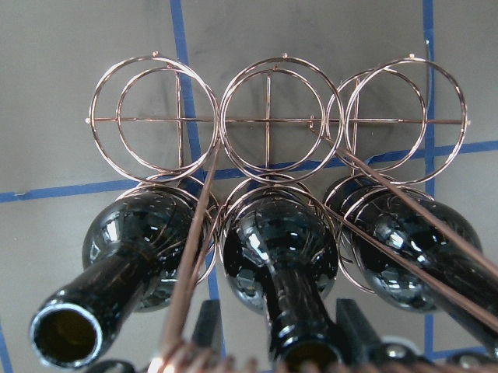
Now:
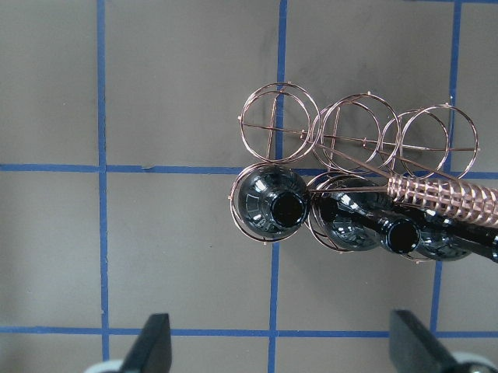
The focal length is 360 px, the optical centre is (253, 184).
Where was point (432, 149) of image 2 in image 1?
[405, 121]
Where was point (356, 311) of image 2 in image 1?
hidden
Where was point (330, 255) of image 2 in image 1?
hidden
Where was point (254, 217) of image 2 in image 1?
hidden
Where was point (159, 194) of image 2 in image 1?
[46, 226]
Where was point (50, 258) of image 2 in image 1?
out of view
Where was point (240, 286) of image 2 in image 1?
hidden
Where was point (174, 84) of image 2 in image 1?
[33, 74]
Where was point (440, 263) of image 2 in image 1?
hidden
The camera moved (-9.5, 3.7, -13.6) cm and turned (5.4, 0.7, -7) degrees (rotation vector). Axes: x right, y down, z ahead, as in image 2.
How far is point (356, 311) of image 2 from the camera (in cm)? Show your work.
In image 1: hidden, so can't triangulate
Depth by eye ≈ 52.6 cm
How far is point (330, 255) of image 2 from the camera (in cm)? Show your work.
In image 1: hidden, so can't triangulate
Depth by eye ≈ 51.6 cm
